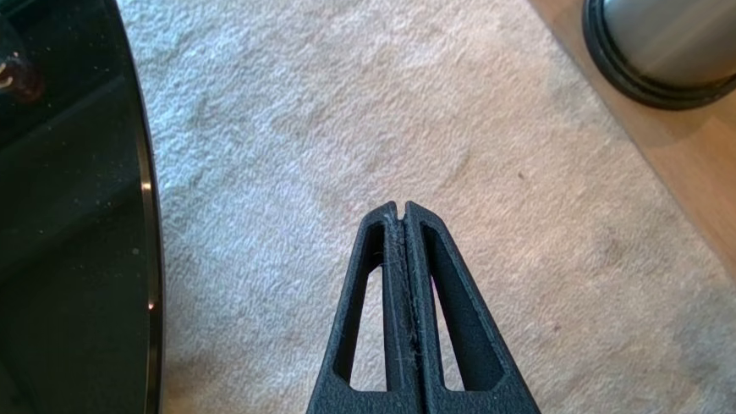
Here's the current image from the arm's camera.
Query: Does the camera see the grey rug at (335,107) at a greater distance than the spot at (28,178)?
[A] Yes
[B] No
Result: A
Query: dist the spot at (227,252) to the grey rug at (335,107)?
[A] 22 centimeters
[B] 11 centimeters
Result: A
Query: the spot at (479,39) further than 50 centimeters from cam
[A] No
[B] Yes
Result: B
